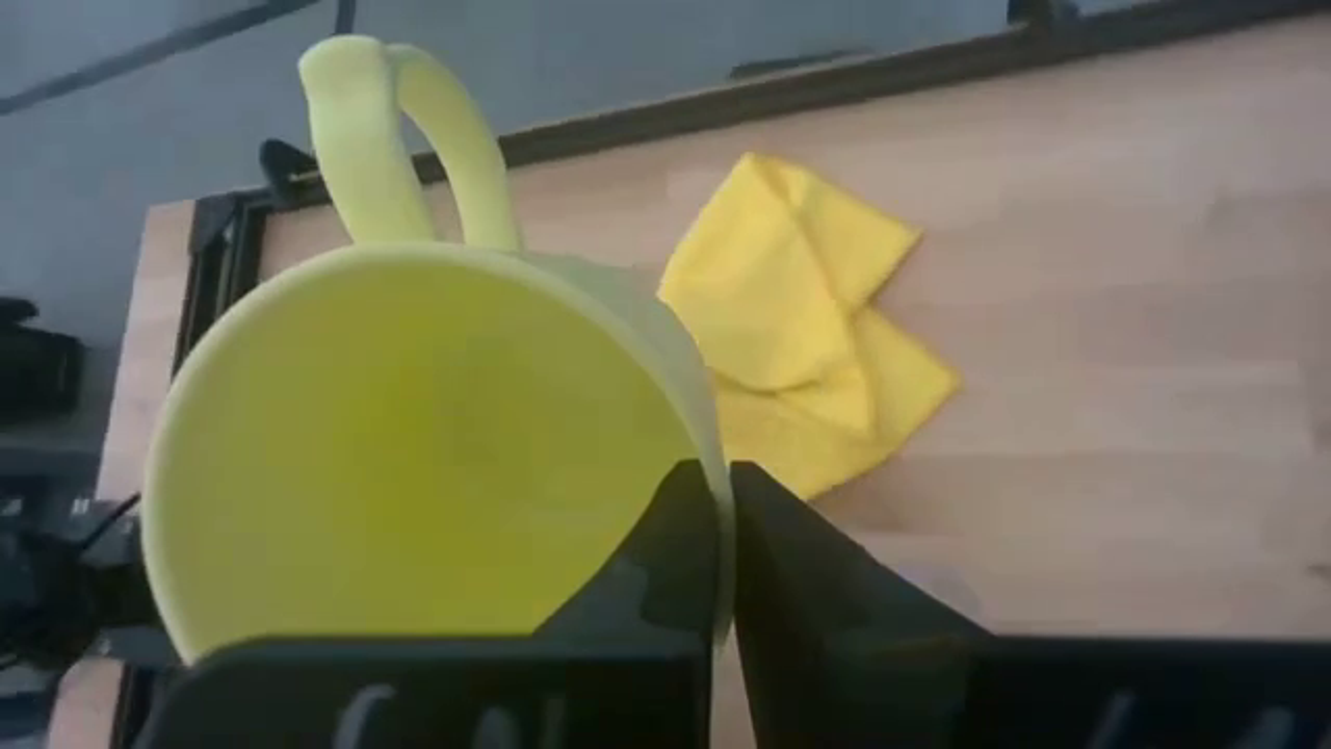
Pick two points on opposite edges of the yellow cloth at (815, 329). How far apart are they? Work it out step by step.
Physical span ≈ 22.9 cm
Opposite edges: (744, 157), (872, 464)
Span in pixels = sqrt((872 - 744)^2 + (464 - 157)^2) = 333 px
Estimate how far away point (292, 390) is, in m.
0.12
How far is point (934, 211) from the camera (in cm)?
44.1
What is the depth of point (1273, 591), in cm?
34.1
